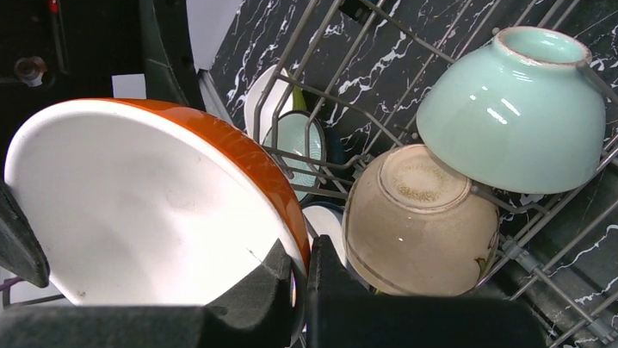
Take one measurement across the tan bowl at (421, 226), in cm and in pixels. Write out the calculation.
True size ≈ 10.2 cm
Edge pixels: (355, 183), (479, 276)
Size in pixels = √((479 − 355)² + (276 − 183)²) = 155 px
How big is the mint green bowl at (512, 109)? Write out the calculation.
True size ≈ 10.0 cm
Edge pixels: (498, 187), (530, 27)
Size in pixels = √((530 − 498)² + (187 − 27)²) = 163 px
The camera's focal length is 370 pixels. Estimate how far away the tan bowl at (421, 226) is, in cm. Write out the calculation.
Depth = focal length × true size / size in pixels = 370 × 10.2 / 155 = 24.3 cm
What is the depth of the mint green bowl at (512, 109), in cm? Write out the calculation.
Depth = focal length × true size / size in pixels = 370 × 10.0 / 163 = 22.7 cm
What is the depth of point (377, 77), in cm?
44.2
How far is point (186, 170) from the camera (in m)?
0.147
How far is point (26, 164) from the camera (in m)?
0.125
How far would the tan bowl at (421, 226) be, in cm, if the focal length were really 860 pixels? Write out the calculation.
Depth = focal length × true size / size in pixels = 860 × 10.2 / 155 = 56.6 cm
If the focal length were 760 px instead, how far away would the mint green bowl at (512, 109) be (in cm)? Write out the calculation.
Depth = focal length × true size / size in pixels = 760 × 10.0 / 163 = 46.6 cm
